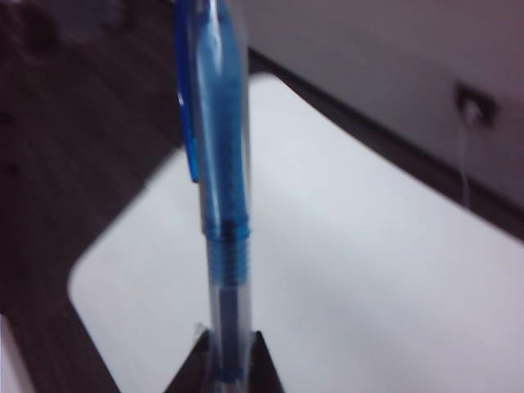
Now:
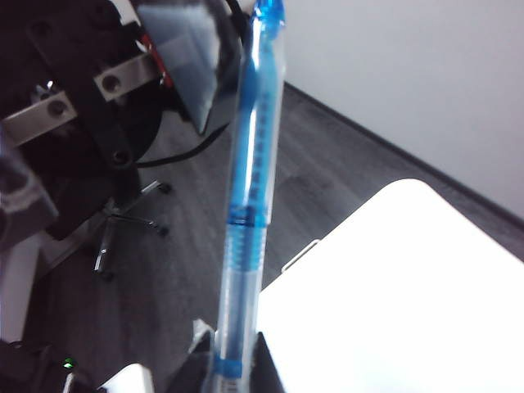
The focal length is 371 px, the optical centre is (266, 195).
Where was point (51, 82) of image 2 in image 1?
moved
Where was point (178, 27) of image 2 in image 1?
moved
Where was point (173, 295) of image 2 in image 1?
[38, 237]
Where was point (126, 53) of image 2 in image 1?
moved
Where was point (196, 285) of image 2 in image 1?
[64, 223]
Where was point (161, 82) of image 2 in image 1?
moved
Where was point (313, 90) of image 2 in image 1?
out of view
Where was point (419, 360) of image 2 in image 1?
[279, 249]
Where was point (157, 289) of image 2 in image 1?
[16, 234]
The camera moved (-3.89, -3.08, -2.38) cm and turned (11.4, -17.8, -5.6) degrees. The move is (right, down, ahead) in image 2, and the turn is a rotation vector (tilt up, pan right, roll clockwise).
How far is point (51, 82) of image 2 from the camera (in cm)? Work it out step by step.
In image 1: it moved, so can't triangulate
Estimated depth: about 14.0 cm
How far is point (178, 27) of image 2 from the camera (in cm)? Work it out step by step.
In image 1: it moved, so can't triangulate
Estimated depth: about 11.4 cm
